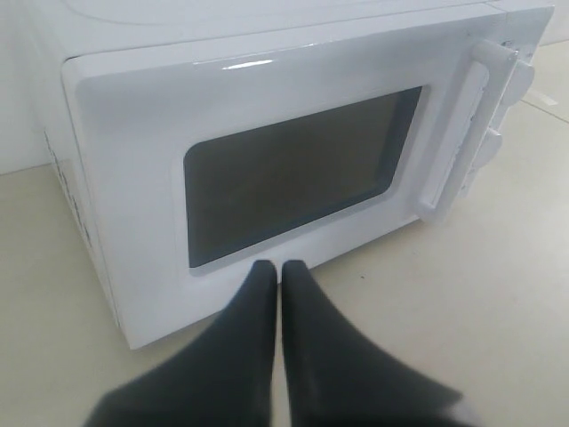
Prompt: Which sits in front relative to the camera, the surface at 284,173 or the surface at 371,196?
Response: surface at 284,173

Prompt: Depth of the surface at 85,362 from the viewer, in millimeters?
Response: 377

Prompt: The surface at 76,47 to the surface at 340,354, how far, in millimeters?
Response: 235

